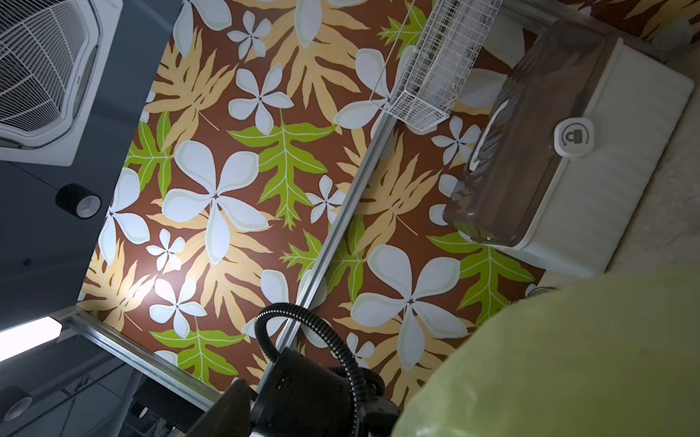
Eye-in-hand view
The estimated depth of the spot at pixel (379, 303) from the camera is 66.7 cm.
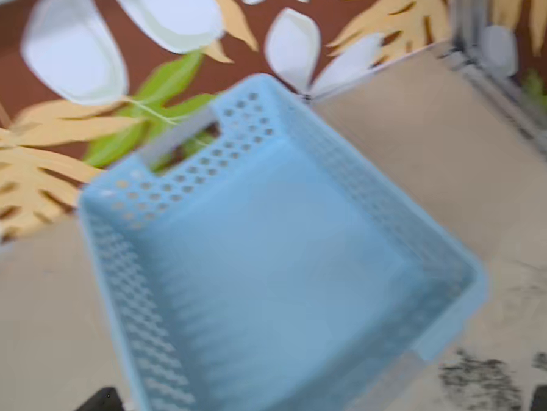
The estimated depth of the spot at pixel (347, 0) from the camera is 44.7 cm.
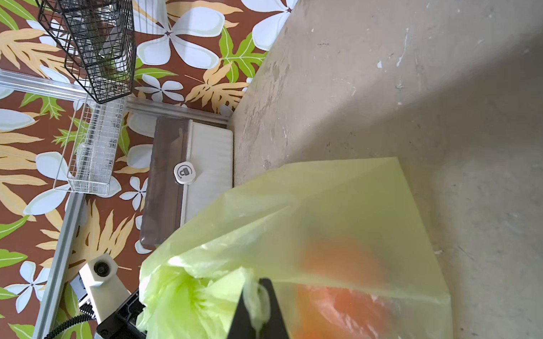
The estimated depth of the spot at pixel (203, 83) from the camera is 69.4 cm.
